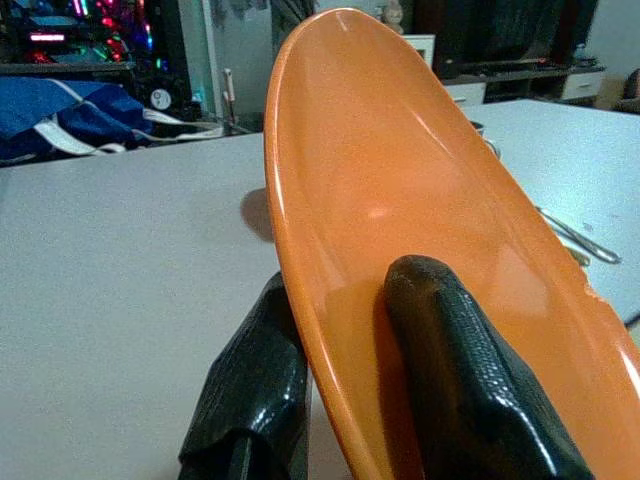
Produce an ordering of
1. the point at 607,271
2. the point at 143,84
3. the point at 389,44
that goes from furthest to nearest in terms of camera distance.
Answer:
the point at 143,84, the point at 607,271, the point at 389,44

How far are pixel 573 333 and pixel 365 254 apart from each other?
131 mm

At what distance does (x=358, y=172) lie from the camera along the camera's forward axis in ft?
0.442

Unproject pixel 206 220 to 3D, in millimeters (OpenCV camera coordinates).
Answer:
(-128, -21, 446)

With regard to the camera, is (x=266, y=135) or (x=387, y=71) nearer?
(x=266, y=135)

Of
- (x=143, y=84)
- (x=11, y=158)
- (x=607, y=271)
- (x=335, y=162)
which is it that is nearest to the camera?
(x=335, y=162)

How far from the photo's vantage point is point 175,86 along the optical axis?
980mm

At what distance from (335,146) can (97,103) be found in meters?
0.842

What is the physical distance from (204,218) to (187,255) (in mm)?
83

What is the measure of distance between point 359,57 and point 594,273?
0.326 m

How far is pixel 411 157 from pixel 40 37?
4.012 ft

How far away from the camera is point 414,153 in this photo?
170 mm

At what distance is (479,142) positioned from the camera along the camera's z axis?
0.672 feet

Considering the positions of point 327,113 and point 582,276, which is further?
point 582,276

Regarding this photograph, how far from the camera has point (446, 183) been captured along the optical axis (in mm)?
180

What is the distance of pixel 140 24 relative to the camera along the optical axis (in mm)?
1072

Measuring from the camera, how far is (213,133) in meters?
0.861

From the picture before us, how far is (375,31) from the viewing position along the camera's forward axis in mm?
161

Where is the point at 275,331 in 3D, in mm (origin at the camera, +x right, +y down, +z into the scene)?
(-8, 15, 67)

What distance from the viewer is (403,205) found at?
146 millimetres

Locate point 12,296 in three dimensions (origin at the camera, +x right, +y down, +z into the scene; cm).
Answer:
(-24.4, 4.5, 31.7)

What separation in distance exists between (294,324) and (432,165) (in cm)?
13.0

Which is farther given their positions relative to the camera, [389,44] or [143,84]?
[143,84]
